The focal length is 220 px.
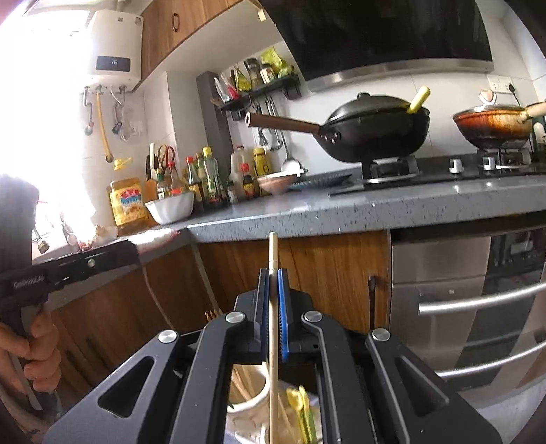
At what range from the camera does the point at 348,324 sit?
1.318 ft

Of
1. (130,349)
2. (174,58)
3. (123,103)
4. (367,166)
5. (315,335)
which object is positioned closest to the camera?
(315,335)

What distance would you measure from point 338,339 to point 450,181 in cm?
41.3

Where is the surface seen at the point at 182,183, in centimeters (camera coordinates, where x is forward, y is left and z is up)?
(85.9, 38.9, 16.6)

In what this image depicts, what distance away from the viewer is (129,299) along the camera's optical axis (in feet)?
1.235

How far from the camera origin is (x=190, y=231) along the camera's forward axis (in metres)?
0.514

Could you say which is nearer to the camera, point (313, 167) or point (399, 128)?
point (399, 128)

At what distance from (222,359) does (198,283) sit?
55.2cm

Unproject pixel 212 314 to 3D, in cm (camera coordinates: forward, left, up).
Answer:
(57.8, 18.0, -27.3)

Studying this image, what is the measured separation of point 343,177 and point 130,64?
1.155m

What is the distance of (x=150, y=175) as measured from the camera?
846 mm

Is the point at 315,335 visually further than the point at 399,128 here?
No

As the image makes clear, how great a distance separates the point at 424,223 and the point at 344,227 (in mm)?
130

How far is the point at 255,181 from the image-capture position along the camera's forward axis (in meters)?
0.935

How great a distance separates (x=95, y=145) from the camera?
70.4cm

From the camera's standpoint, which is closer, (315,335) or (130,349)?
(315,335)

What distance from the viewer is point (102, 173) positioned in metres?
0.745

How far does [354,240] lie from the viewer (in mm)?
353

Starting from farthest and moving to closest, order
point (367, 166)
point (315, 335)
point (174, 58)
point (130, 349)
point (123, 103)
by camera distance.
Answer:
point (123, 103) → point (174, 58) → point (367, 166) → point (130, 349) → point (315, 335)

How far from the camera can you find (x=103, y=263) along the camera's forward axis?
11.7cm

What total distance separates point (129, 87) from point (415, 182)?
129.5 cm

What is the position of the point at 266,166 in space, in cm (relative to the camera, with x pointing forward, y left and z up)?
(96.5, 3.1, 25.3)

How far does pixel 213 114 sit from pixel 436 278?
1.123m
